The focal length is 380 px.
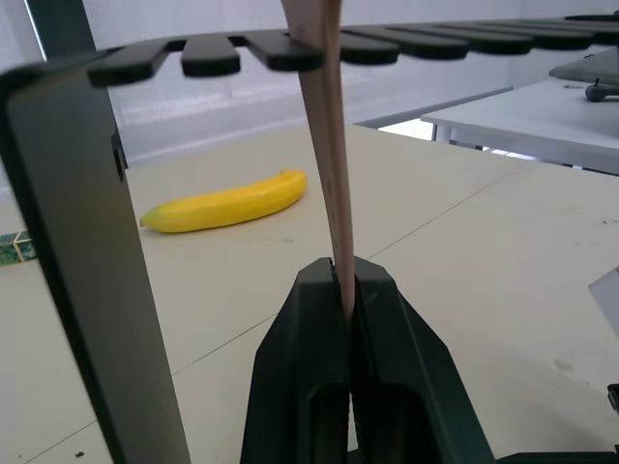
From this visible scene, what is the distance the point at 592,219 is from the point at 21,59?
734 millimetres

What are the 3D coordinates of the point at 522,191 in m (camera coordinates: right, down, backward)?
(0.251, -0.049, -0.437)

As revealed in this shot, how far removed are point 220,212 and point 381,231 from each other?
153 millimetres

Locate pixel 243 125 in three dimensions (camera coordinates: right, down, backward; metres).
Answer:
(-0.125, -0.217, -0.761)

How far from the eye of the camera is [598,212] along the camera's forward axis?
38.5 centimetres

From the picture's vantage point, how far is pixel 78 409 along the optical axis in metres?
0.197

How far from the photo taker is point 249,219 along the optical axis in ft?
1.223

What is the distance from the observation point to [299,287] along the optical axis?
72 millimetres

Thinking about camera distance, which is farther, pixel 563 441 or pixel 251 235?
pixel 251 235

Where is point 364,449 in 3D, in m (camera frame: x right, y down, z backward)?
(0.010, 0.038, -0.066)

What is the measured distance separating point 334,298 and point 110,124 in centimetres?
6.8

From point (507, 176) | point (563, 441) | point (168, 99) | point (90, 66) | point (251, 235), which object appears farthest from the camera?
point (168, 99)

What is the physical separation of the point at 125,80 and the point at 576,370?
0.848ft

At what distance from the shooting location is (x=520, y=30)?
0.060 metres

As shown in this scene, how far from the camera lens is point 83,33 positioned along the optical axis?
0.542 m

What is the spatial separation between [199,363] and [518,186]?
417 mm

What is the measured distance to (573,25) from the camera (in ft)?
0.206

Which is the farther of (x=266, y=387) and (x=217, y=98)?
(x=217, y=98)

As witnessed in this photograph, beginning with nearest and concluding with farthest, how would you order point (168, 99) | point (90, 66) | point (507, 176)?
point (90, 66) → point (507, 176) → point (168, 99)

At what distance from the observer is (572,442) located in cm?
17.4

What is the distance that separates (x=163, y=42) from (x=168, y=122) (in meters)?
0.672

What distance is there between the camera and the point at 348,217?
64mm

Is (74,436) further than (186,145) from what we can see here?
No
